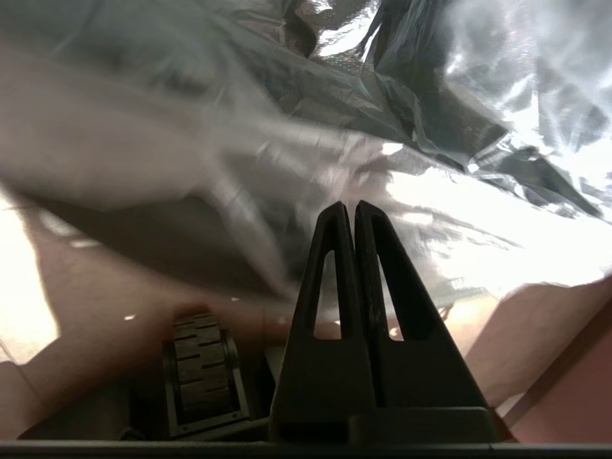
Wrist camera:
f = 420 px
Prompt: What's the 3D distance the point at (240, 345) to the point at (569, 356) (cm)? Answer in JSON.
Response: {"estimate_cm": 94.2}

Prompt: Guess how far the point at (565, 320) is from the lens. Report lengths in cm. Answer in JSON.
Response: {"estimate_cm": 97.1}

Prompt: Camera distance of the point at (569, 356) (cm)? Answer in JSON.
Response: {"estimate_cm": 107.7}

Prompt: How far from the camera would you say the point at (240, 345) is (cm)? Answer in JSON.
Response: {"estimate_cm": 60.2}

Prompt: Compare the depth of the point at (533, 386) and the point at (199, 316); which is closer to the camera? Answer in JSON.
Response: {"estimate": "point at (199, 316)"}

